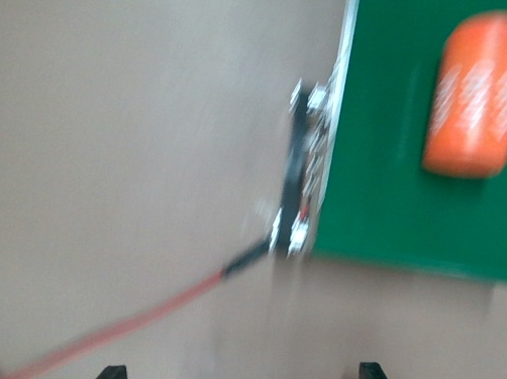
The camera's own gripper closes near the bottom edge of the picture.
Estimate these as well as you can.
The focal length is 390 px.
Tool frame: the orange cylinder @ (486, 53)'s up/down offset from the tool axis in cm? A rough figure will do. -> Up 16 centimetres
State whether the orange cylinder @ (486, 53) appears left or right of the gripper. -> Right
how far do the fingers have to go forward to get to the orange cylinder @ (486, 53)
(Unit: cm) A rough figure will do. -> 8 centimetres
